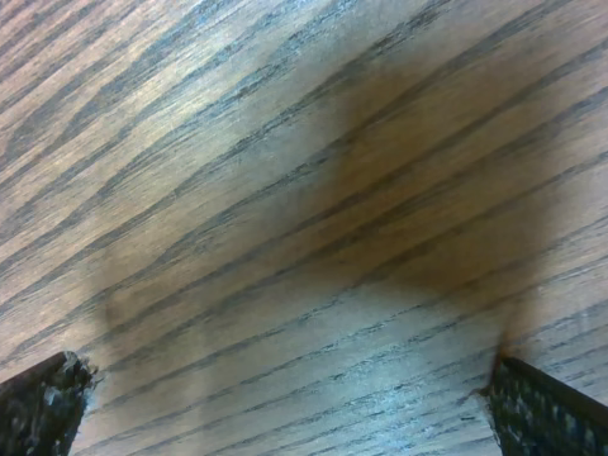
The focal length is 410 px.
Operator: Along the viewing direction, how far away is pixel (95, 196)? Use a full sentence.
Robot: Looking through the camera, pixel (95, 196) is about 9.8 cm away.
Operator: Along the viewing direction, how far away is pixel (378, 19)? Use a full sentence.
Robot: Looking through the camera, pixel (378, 19) is about 8.0 cm away.
Operator: Along the viewing direction, how far away is pixel (533, 232)? Use a full sentence.
Robot: Looking through the camera, pixel (533, 232) is about 8.8 cm away.
Operator: Along the viewing direction, how far away is pixel (337, 155)? Use a full sentence.
Robot: Looking through the camera, pixel (337, 155) is about 8.8 cm away.
Operator: Along the viewing direction, how far away is pixel (146, 280)? Use a full sentence.
Robot: Looking through the camera, pixel (146, 280) is about 10.3 cm away.
Operator: Along the viewing direction, how far away is pixel (28, 179)? Use a full sentence.
Robot: Looking through the camera, pixel (28, 179) is about 9.9 cm away.
